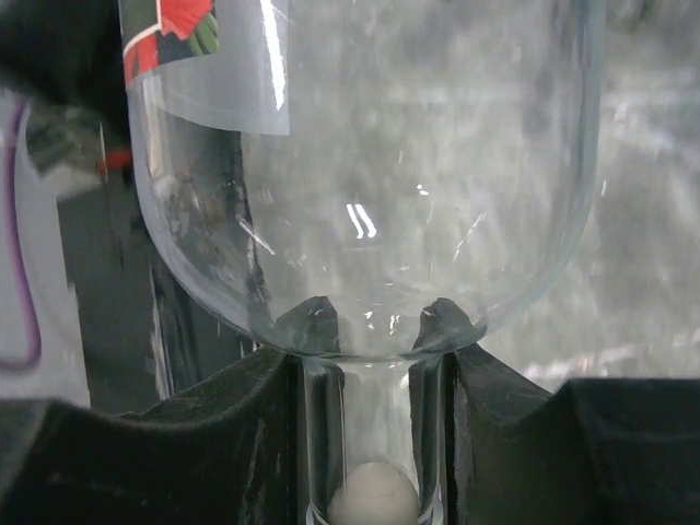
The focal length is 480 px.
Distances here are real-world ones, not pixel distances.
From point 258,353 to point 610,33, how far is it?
29.5 cm

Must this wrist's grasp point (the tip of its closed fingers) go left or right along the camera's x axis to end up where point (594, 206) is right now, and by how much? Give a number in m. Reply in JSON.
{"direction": "right", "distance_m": 0.132}

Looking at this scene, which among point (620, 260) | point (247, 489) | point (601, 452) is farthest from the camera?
point (620, 260)

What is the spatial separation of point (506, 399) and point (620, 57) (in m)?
0.284

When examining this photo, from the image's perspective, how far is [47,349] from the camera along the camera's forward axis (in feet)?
1.108

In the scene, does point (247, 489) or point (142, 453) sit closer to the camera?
point (142, 453)

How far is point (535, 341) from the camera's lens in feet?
0.857

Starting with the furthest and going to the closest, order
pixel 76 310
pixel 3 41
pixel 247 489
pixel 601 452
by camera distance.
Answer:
pixel 76 310
pixel 3 41
pixel 247 489
pixel 601 452

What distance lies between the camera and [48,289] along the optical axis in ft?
1.129

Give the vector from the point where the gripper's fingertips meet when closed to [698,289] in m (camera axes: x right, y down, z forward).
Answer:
(0.182, -0.003, 0.093)

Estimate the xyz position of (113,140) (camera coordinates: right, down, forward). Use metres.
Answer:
(-0.155, -0.080, 0.328)

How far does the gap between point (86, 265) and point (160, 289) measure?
0.059 m

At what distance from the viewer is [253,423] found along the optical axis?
0.240 ft

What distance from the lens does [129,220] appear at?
13.20 inches

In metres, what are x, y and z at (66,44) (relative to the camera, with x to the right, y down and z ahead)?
(-0.131, -0.101, 0.232)

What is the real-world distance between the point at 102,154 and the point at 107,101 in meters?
0.071

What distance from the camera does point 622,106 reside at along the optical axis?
0.266 meters

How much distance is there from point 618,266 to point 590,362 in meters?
0.057

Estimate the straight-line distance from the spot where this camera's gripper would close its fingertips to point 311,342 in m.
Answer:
0.039

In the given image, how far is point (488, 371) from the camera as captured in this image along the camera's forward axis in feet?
0.291

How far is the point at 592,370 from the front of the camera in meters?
0.251

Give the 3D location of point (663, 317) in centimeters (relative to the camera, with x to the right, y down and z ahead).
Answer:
(17.4, 3.1, 24.5)

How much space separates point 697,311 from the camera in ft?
0.790

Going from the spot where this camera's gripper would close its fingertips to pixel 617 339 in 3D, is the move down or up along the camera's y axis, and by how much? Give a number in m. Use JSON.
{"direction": "down", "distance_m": 0.025}

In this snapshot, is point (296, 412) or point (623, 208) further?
point (623, 208)

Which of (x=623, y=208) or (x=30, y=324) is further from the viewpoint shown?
(x=30, y=324)

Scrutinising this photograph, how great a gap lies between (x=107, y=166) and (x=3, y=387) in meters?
0.163
